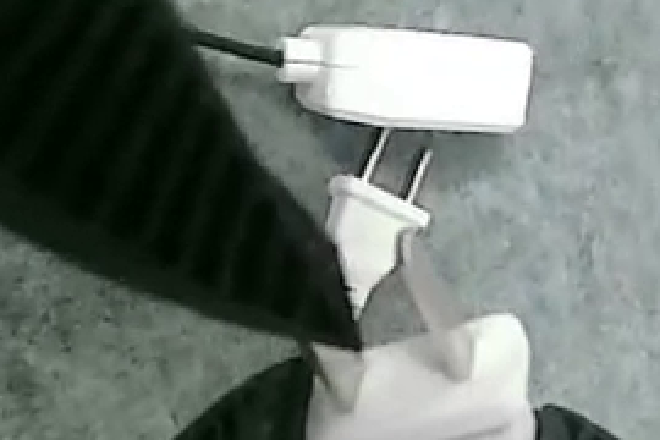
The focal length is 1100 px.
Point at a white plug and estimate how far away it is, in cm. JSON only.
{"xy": [431, 81], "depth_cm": 24.5}
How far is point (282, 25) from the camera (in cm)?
25.5
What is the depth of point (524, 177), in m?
0.29
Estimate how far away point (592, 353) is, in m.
0.30
